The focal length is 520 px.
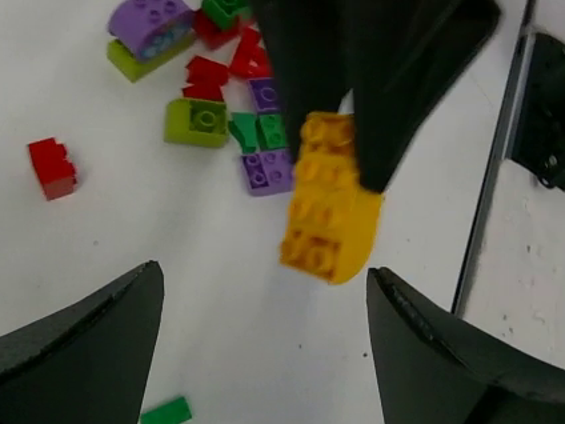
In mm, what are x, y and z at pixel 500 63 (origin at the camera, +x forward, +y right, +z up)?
(584, 245, 167)

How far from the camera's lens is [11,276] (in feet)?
1.134

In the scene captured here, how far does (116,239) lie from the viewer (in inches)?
14.84

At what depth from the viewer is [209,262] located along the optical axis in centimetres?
39.3

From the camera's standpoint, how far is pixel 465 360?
0.082 metres

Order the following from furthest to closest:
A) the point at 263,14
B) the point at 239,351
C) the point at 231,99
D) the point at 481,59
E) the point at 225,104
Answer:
the point at 481,59 → the point at 231,99 → the point at 225,104 → the point at 239,351 → the point at 263,14

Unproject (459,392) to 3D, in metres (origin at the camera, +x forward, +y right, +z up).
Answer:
(0.073, 0.025, -0.026)

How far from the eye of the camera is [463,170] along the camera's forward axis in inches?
19.97

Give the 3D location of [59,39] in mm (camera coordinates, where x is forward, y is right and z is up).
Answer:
(421, -181, 140)

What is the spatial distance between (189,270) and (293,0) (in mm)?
241

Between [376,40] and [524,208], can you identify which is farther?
[524,208]

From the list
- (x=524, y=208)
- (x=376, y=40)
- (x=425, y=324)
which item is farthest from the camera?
(x=524, y=208)

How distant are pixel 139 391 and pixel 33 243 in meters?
0.266

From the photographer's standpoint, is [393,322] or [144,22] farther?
[144,22]

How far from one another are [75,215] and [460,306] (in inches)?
12.72

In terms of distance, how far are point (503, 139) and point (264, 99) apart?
26.3 centimetres

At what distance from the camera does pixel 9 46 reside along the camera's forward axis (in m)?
0.406

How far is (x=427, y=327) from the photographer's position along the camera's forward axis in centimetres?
9.8

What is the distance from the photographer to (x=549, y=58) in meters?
0.594

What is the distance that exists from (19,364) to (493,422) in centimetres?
6.7

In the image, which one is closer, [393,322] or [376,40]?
[393,322]

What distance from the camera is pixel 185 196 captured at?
1.333ft

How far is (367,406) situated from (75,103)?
12.69 inches
